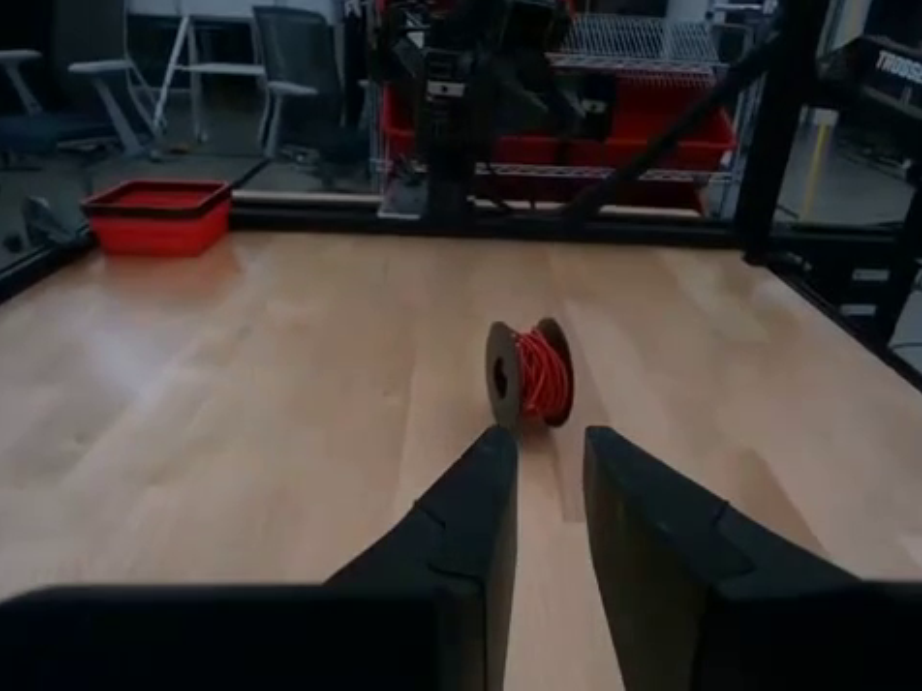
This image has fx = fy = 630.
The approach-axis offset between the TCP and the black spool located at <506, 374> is 254mm.
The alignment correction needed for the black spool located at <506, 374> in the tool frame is 5mm left and 89mm down.
